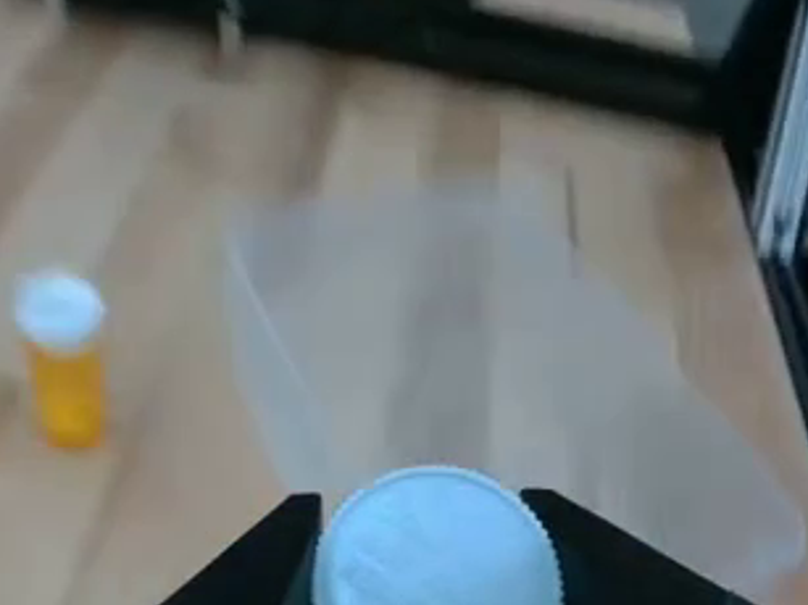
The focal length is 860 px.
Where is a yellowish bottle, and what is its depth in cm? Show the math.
Location: (59, 306)
Opposite edges: (27, 360), (101, 360)
Span in pixels = 101 - 27 = 74 px
Physical span ~ 2.2 cm
Depth = focal length * physical span / span in pixels = 860 * 2.2 / 74 = 25.6 cm
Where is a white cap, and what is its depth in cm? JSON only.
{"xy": [440, 593], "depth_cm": 8.8}
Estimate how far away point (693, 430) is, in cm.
35.8
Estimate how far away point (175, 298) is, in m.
0.36
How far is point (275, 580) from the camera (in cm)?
7.9
